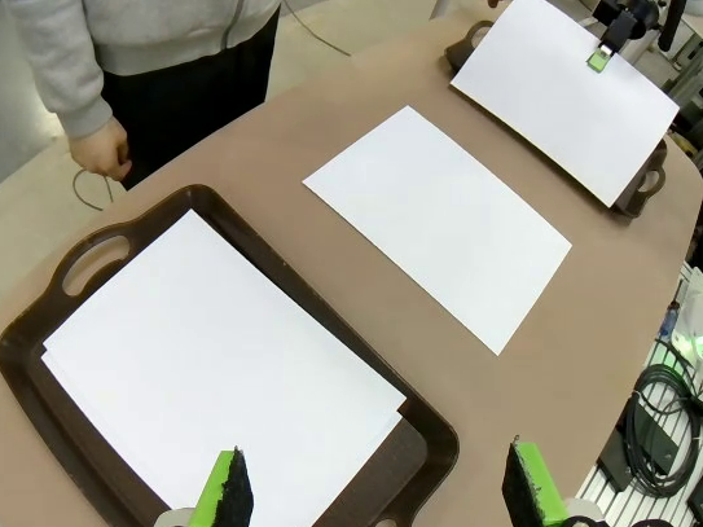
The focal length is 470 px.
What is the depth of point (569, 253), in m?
0.583
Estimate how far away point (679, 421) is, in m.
0.710
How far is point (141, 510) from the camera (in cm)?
36.0
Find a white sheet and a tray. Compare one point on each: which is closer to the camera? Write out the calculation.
White sheet: pixel (413, 192), depth ≈ 55.4 cm
Tray: pixel (413, 460), depth ≈ 43.6 cm
Depths: 43.6 < 55.4
Closer to the camera: tray
